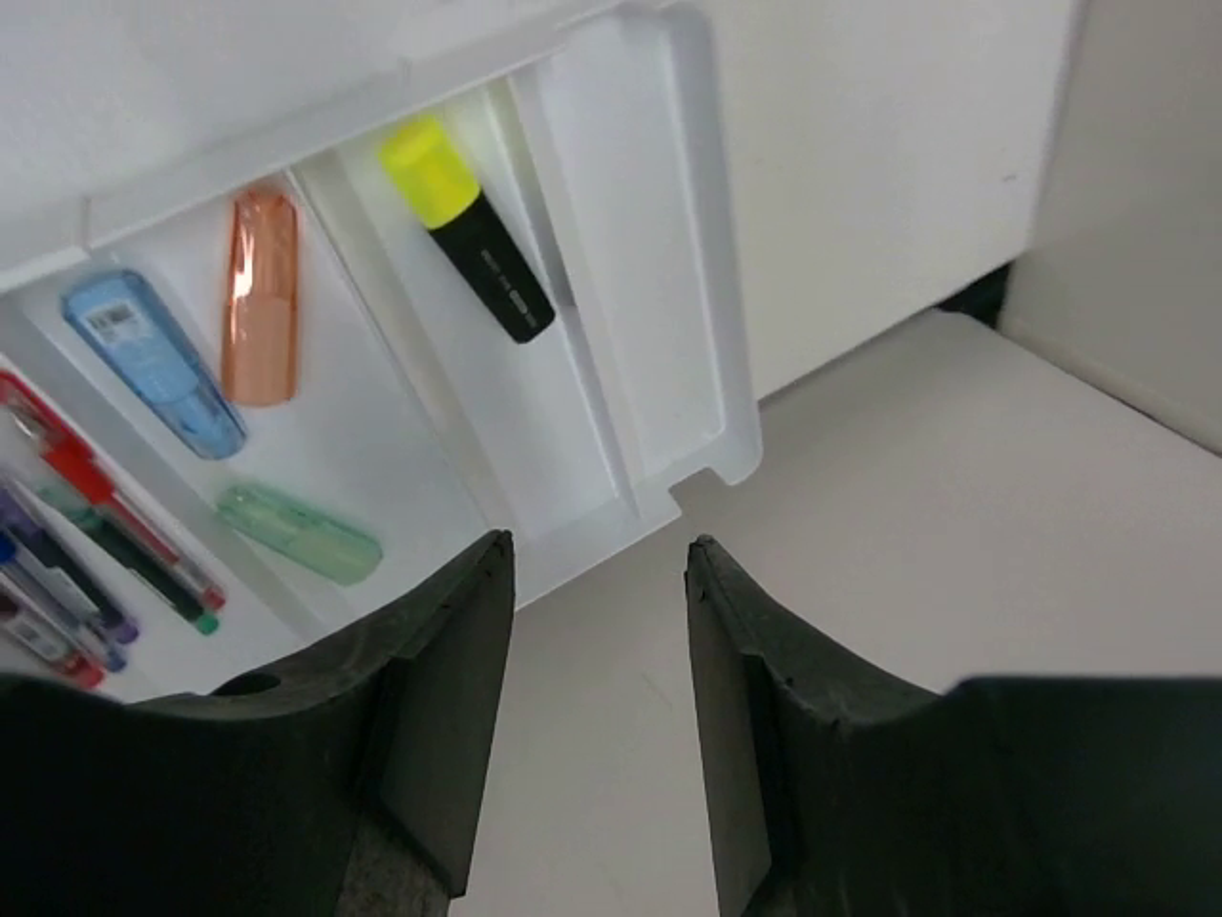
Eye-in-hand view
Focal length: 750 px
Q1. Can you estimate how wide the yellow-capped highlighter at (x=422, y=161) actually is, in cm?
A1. Close to 2.6 cm.

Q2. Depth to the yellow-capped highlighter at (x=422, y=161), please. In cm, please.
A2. 27.1 cm or so.

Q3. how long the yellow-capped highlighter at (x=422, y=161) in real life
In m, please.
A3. It's about 0.102 m long.

